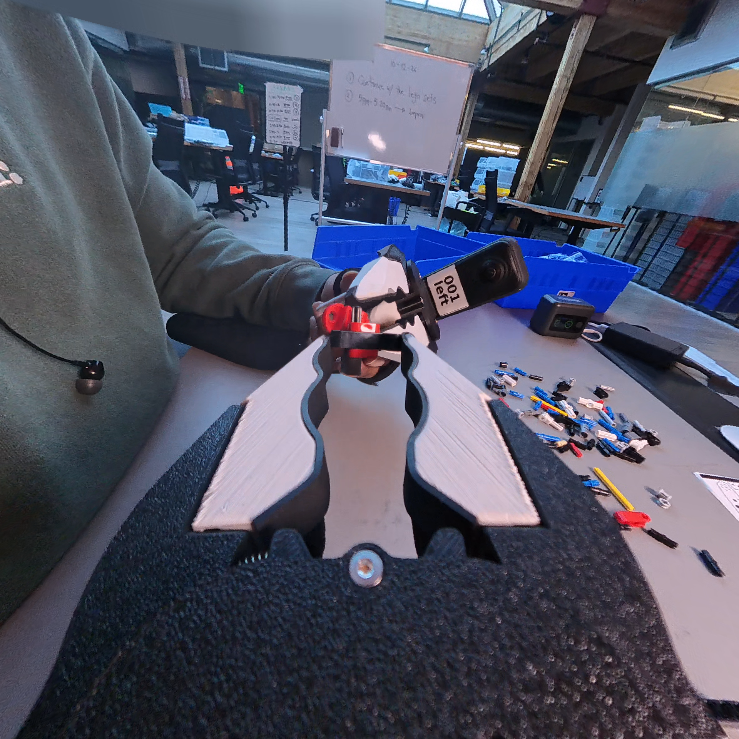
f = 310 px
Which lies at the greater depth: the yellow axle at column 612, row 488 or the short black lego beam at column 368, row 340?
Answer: the yellow axle
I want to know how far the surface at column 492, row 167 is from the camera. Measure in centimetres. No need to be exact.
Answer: about 464 cm
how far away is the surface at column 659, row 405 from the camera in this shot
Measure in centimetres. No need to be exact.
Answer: about 38 cm
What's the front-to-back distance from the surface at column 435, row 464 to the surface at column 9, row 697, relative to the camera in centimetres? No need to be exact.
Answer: about 5 cm
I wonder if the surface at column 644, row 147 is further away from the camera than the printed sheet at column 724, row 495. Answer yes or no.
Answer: yes
